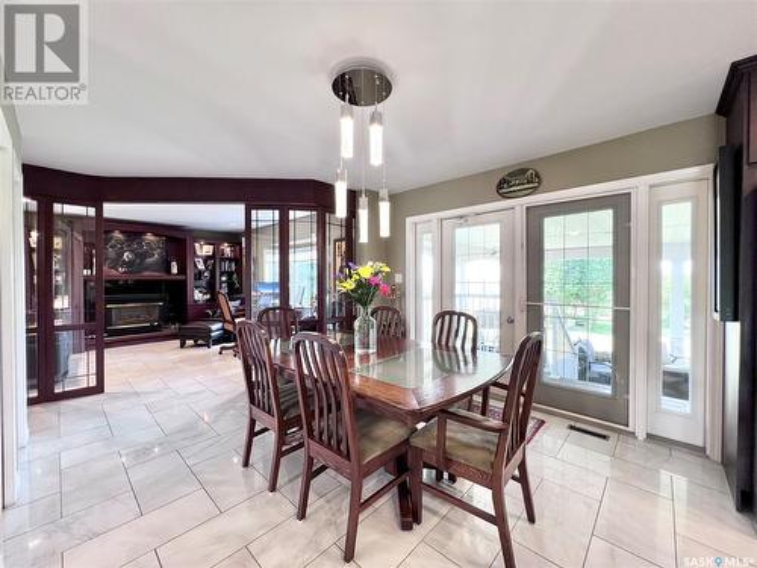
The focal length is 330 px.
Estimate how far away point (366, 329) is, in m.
2.494
